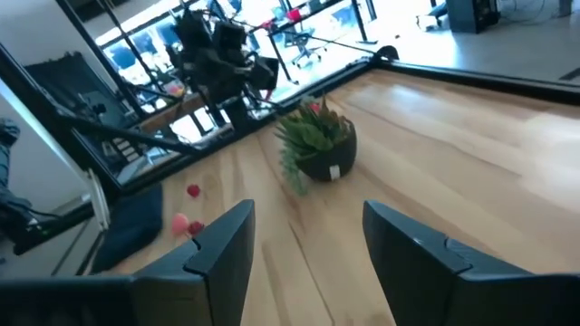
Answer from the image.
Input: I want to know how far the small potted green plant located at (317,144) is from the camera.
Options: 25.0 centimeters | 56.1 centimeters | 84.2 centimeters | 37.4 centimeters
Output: 37.4 centimeters
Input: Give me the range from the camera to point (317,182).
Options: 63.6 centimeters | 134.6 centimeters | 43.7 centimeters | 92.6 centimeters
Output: 43.7 centimeters
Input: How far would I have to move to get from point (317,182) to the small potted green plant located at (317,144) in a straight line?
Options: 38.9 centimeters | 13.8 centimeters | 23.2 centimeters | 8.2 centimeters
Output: 8.2 centimeters
